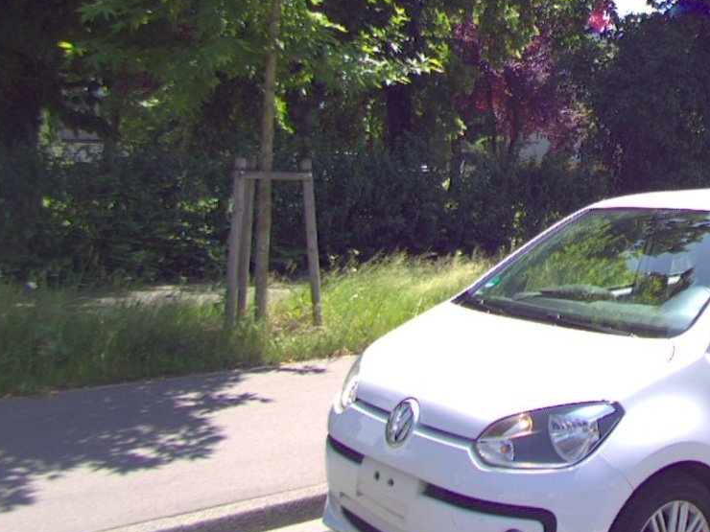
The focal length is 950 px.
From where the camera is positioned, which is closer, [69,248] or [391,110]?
[69,248]

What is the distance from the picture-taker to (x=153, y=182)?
36.4 ft

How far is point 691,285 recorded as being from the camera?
4967 millimetres

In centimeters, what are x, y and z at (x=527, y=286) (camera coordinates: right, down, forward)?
(81, 9, 441)

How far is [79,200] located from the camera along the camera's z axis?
1063 centimetres

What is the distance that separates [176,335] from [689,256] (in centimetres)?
365

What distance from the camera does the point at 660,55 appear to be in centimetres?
1380

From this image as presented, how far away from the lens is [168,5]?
311 inches

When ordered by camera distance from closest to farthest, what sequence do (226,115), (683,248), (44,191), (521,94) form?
(683,248), (44,191), (226,115), (521,94)

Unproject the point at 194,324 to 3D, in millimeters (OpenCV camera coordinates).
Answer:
(-1064, 371, 7016)

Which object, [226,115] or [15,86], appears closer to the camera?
[15,86]

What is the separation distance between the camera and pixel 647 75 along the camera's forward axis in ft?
46.4

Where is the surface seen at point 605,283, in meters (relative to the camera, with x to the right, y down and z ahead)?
(1.09, 0.08, 4.04)

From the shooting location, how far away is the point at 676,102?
545 inches

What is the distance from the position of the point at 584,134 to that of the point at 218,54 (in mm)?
10108

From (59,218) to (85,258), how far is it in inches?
21.0

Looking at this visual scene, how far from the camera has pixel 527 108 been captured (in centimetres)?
3087

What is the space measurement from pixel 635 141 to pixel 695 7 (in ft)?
11.2

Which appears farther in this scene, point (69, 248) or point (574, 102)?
point (574, 102)

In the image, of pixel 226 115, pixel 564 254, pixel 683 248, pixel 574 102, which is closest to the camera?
pixel 564 254

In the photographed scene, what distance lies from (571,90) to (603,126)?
1002mm

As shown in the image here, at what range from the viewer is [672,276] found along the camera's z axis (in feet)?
16.2

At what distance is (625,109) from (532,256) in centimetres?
1050
